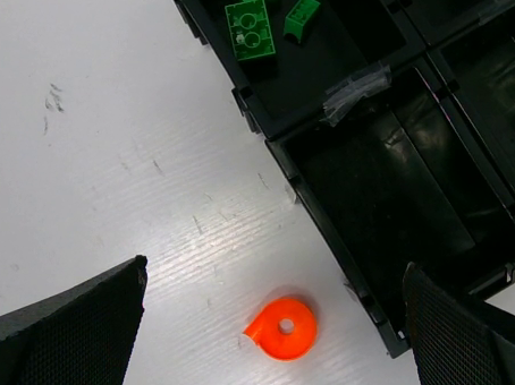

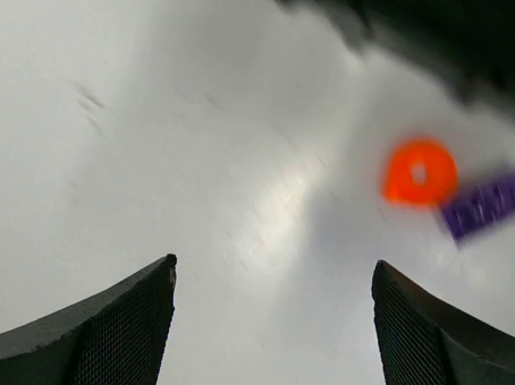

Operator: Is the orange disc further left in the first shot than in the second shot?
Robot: yes
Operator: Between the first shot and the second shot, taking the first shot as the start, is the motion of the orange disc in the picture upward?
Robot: yes
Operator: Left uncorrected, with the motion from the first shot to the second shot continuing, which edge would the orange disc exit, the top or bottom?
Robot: top
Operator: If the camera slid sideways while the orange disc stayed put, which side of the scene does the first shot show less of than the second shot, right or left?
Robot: left
